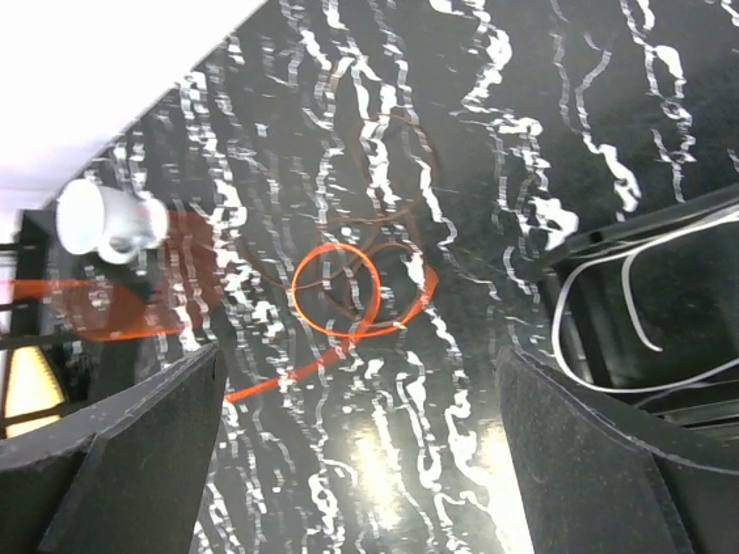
Between the spot at pixel [515, 184] and the spot at pixel [237, 1], what's closest to the camera?

the spot at pixel [515, 184]

Next: the spot at pixel [727, 94] or the spot at pixel [389, 284], which is closer to the camera?

the spot at pixel [727, 94]

Tell me the distance between the camera and the spot at pixel [410, 334]. (in mm)

462 mm

How far is the spot at pixel [615, 157] from me, looking through this camera? (in mm)

374 mm

